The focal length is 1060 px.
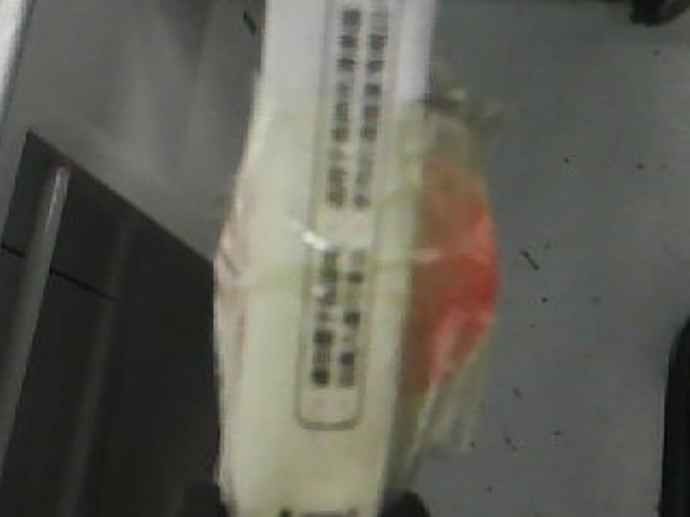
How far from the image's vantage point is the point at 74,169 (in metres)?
0.412

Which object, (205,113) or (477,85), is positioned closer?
(205,113)

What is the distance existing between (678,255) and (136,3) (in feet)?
2.418

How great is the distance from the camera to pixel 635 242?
1.072m

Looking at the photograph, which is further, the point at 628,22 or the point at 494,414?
the point at 628,22

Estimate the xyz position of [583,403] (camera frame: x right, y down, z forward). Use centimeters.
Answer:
(23.0, 14.1, 104.0)

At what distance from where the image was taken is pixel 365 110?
8.8 cm

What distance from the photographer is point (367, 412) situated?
9.4 centimetres

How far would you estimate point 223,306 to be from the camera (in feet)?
0.323

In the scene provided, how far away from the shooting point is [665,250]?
1064mm

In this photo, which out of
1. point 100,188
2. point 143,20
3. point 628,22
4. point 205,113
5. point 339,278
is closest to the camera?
point 339,278

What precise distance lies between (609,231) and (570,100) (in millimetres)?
149

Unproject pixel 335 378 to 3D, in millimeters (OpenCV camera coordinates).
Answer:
(-1, 10, 92)

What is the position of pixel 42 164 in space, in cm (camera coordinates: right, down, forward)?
(-11.3, -3.5, 39.2)

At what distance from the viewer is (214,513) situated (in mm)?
103

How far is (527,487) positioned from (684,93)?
43.0 cm

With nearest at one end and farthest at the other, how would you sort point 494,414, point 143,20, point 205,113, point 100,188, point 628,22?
1. point 100,188
2. point 143,20
3. point 205,113
4. point 494,414
5. point 628,22

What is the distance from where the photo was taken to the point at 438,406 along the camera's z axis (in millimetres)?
105

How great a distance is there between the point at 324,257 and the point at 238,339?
0.012m

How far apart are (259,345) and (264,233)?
10 millimetres

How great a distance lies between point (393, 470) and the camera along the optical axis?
0.102 m

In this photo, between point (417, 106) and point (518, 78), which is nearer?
point (417, 106)

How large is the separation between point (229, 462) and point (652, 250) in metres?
1.017
